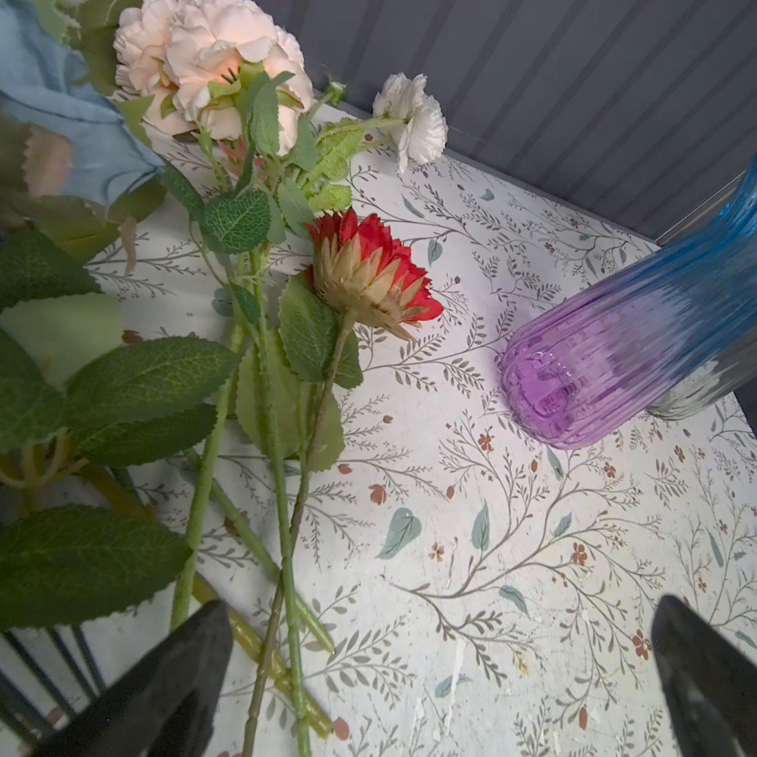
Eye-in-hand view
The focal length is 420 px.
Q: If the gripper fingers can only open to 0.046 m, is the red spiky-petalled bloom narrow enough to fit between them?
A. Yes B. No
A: B
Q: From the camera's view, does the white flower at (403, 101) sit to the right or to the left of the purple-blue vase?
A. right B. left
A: B
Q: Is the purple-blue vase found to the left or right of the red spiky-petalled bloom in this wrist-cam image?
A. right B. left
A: A
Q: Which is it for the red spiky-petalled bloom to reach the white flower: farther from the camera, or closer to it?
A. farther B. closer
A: A
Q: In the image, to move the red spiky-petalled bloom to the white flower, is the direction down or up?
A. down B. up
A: B
